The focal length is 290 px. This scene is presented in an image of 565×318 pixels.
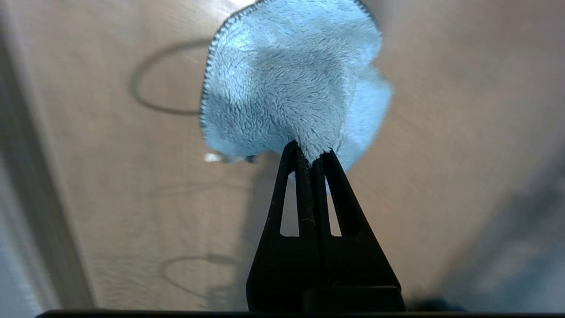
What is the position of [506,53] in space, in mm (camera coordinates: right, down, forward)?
(229, -113, 290)

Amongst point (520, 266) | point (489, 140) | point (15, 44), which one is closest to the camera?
point (15, 44)

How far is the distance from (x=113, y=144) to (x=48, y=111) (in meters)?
0.070

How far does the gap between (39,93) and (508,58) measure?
19.17 inches

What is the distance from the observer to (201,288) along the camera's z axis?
0.483 metres

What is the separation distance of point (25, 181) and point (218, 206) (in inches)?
8.37

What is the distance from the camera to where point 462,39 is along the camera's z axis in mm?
281

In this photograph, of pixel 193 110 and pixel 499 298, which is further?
pixel 499 298

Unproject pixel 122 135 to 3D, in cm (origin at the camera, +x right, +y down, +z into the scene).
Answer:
(-18.3, -3.2, 32.6)

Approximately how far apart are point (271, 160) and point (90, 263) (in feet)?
1.105

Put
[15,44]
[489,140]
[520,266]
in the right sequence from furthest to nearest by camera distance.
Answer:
[520,266], [489,140], [15,44]

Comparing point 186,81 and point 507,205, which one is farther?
point 507,205

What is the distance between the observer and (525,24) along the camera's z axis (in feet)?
0.904

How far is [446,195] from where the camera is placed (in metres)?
0.390

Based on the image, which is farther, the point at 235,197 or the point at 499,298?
the point at 499,298

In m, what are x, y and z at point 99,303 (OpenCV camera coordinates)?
(-0.323, 0.247, 0.501)

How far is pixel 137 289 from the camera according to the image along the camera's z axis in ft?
1.577

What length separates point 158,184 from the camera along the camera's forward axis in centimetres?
36.5

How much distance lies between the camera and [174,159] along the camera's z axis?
34.6 centimetres

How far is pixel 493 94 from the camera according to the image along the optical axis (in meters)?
0.313

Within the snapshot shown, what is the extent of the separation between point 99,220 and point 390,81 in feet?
1.360

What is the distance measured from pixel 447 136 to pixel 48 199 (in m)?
0.490

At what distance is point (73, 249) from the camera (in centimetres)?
41.0
